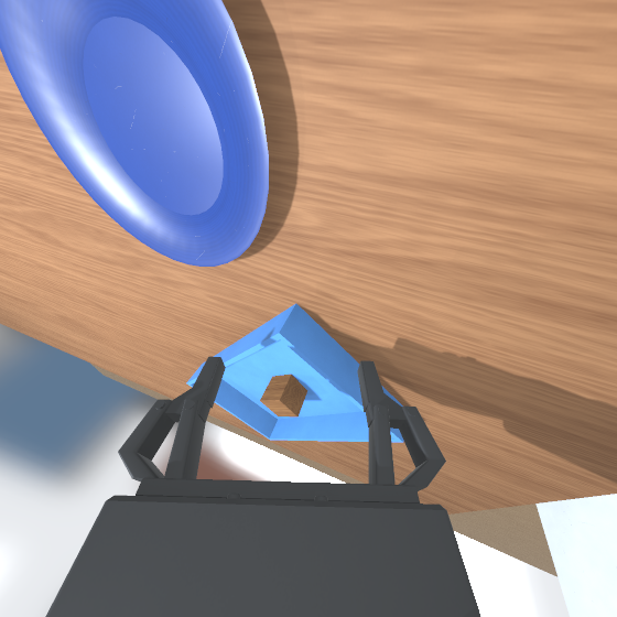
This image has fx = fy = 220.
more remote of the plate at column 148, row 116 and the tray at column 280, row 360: The tray.
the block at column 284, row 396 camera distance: 22.7 cm.
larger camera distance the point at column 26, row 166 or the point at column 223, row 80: The point at column 26, row 166.
